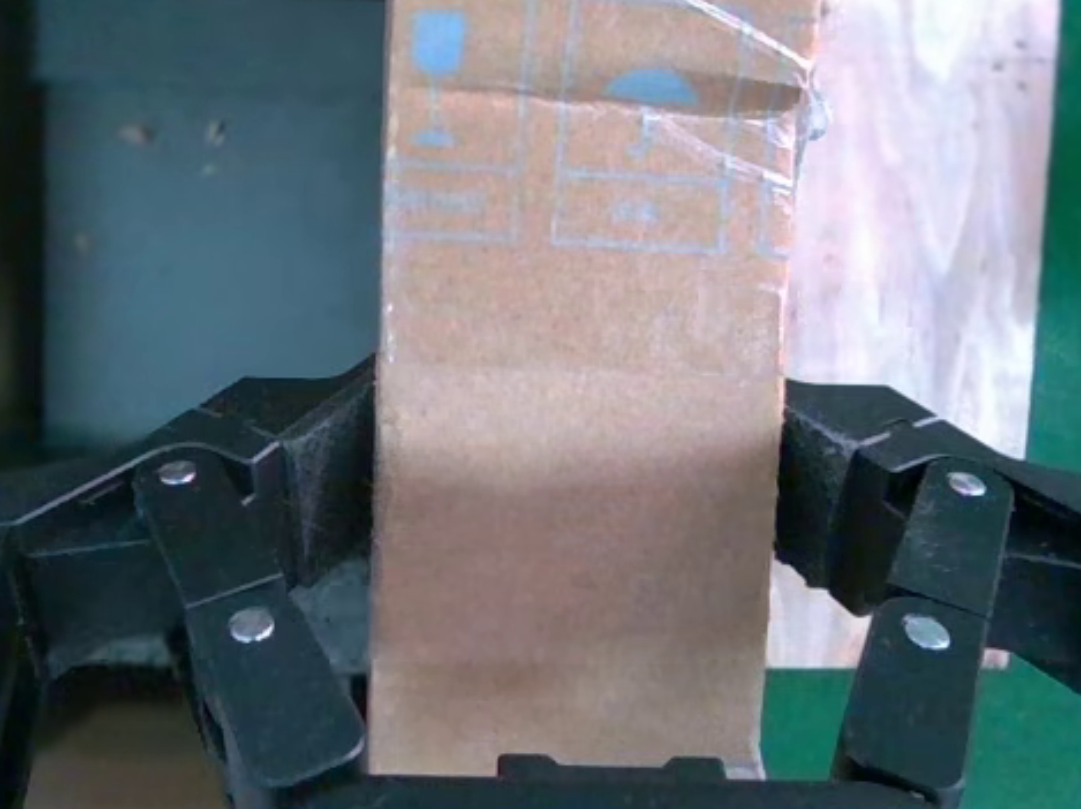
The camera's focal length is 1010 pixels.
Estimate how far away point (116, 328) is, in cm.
43.3
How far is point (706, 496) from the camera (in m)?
0.127
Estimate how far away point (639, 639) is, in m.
0.129
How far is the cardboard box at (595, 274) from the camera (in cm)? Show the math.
True span ~ 4.9 cm
Edges: (383, 269), (784, 280)
Span in the image = sqrt((784 - 383)**2 + (280 - 269)**2) = 401 px
Distance from the camera = focal length * true span / span in the image = 1010 * 4.9 / 401 = 12.3 cm
